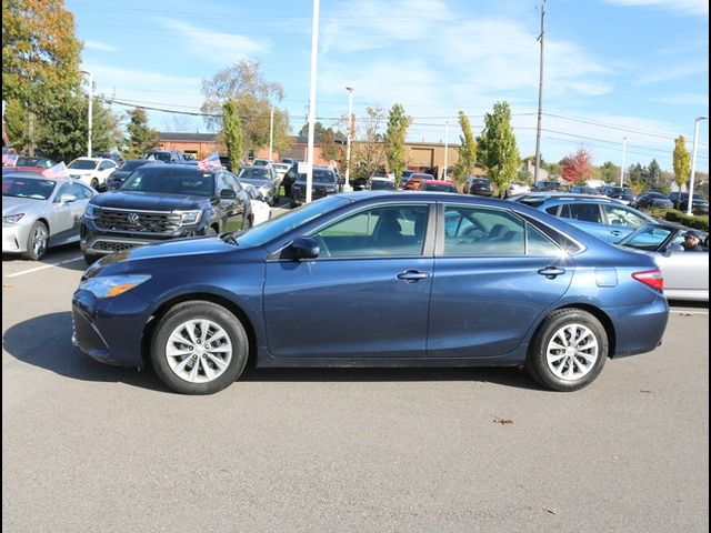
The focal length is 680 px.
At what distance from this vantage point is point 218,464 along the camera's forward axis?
13.2ft

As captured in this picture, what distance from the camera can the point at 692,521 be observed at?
364 cm

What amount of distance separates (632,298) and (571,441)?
1.67 m

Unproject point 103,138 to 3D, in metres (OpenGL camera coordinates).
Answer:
(-17.09, 8.72, -46.28)

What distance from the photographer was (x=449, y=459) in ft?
13.9

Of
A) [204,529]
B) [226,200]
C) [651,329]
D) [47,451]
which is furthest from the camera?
[226,200]

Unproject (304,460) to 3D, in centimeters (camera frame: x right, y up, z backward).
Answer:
(-31, -117, -412)

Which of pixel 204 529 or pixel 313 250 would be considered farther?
pixel 313 250

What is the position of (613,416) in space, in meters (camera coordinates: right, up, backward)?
(1.95, -1.14, -5.14)

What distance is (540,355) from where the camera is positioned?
557 centimetres

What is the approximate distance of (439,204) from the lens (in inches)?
222

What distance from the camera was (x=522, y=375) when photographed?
239 inches

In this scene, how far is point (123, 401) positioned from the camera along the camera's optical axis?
492 cm

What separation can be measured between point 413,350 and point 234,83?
7737 centimetres

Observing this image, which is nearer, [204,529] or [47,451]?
[204,529]

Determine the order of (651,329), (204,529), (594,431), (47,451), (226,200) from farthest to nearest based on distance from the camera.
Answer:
(226,200)
(651,329)
(594,431)
(47,451)
(204,529)

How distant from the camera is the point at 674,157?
5109cm

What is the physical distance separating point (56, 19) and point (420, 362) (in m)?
37.6

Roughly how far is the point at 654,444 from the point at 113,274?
4110 millimetres

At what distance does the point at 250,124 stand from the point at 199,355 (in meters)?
72.5

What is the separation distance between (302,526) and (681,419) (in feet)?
10.7

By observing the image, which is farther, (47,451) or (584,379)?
(584,379)

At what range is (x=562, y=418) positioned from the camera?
16.6 ft
